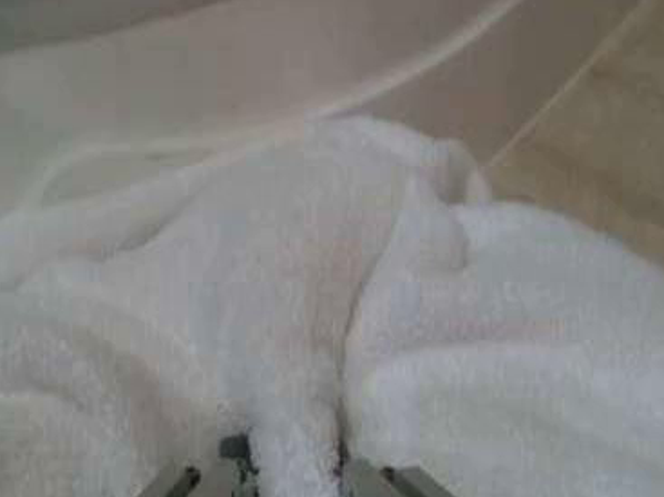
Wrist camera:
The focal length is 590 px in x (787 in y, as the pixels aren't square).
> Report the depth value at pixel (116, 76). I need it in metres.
0.329 metres.
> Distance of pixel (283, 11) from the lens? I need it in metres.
0.350 metres.
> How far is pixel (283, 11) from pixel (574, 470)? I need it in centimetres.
24.1 centimetres.
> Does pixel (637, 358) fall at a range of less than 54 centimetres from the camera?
Yes.
